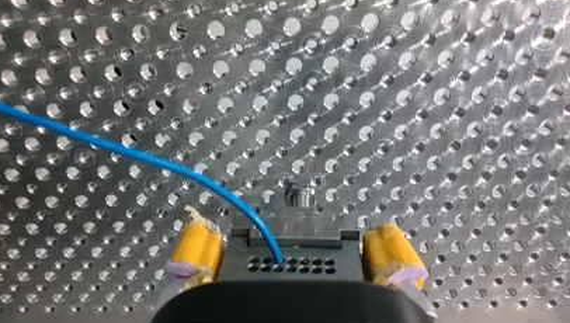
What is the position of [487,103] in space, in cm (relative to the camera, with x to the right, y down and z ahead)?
(11.3, -3.2, 23.6)

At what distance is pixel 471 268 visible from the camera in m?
0.283

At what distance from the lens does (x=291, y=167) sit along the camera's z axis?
25.8 cm

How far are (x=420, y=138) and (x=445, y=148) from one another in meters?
0.016

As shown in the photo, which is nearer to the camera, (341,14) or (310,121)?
(341,14)

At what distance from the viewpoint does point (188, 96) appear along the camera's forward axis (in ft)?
0.796

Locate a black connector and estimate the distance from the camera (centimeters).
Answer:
(305, 264), 12.5 centimeters

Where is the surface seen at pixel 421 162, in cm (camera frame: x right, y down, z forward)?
(8.2, 0.0, 25.2)

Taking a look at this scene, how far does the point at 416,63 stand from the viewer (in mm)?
229

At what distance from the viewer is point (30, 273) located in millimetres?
302

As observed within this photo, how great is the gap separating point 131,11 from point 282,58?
0.083m

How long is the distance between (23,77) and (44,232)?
0.106 m

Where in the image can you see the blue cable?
[131, 153]

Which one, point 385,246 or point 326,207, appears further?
point 326,207

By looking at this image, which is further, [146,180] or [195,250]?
[146,180]

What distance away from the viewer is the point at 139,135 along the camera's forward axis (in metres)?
0.254

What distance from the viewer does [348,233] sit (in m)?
0.131

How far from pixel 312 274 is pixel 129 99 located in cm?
17.3

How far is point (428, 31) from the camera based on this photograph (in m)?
0.222
